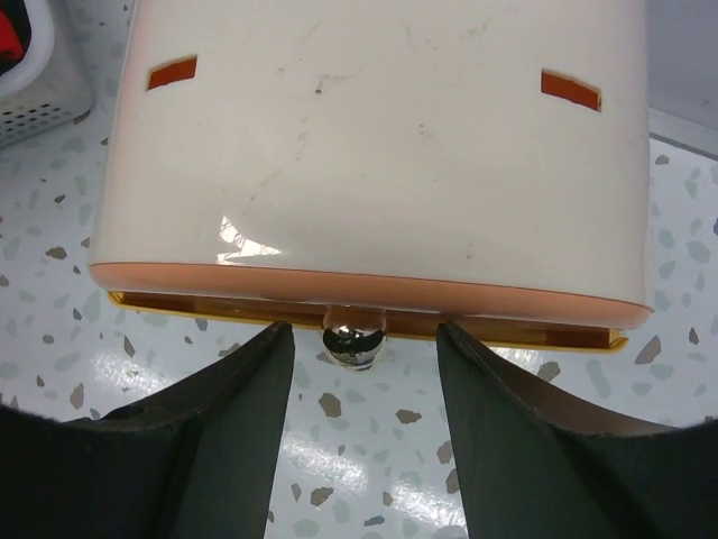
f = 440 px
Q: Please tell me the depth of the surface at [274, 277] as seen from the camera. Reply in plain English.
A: Measured from the camera, the surface at [274, 277] is 4.4 inches away.
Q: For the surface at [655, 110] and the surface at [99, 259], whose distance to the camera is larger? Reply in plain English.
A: Given the surface at [655, 110] and the surface at [99, 259], the farther one from the lens is the surface at [655, 110].
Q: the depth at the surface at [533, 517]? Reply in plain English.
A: The surface at [533, 517] is at a depth of 2.7 inches.
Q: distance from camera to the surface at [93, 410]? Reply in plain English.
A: The z-distance from the camera to the surface at [93, 410] is 14.3 inches.
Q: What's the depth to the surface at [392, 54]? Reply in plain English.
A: Relative to the camera, the surface at [392, 54] sits at a depth of 4.3 inches.
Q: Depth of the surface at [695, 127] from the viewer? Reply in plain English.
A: The camera's distance to the surface at [695, 127] comes out to 14.0 inches.
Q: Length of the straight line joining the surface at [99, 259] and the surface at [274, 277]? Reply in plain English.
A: The surface at [99, 259] and the surface at [274, 277] sit about 2.4 inches from each other.
